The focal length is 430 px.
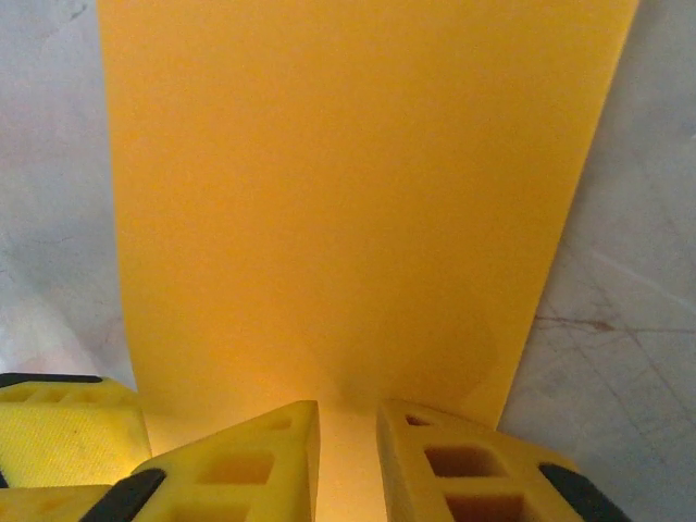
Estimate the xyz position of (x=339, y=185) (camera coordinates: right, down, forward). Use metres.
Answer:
(-0.001, -0.014, 0.075)

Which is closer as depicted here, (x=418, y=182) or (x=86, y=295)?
(x=418, y=182)

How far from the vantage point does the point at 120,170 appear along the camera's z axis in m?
0.12

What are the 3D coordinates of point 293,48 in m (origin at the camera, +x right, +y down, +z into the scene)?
(-0.008, -0.035, 0.070)

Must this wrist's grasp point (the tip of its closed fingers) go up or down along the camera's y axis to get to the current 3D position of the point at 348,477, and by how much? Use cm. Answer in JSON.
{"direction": "down", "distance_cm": 1.9}

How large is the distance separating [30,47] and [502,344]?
0.14 m

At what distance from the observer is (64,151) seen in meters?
0.13

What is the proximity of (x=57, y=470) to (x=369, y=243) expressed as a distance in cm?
14.3

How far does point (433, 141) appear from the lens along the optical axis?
0.06 m

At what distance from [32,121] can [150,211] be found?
0.06m

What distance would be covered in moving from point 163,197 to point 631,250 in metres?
0.10

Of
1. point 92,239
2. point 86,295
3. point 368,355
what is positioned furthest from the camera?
point 86,295

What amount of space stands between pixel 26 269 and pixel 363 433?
186 millimetres

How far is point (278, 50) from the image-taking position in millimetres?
72

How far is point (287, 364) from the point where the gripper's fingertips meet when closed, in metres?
0.02

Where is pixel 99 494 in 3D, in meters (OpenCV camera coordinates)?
(-0.060, 0.057, 0.104)

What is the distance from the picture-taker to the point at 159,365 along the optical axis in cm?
14.5

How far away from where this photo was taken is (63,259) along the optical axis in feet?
0.54

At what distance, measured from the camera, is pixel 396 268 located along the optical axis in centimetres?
7.5

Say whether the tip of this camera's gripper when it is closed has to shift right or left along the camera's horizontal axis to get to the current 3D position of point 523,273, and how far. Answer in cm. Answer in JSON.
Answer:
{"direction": "right", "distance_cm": 2.5}

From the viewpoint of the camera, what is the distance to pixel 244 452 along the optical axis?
7.1 cm

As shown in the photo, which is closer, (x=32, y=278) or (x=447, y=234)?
(x=447, y=234)

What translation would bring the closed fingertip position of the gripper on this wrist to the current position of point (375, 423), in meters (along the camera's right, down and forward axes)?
(0.006, 0.000, 0.000)

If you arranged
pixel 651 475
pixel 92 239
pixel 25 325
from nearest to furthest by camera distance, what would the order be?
pixel 651 475
pixel 92 239
pixel 25 325

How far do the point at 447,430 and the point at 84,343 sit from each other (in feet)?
0.58

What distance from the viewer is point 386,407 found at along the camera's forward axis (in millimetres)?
85

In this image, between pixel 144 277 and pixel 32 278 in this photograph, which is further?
pixel 32 278
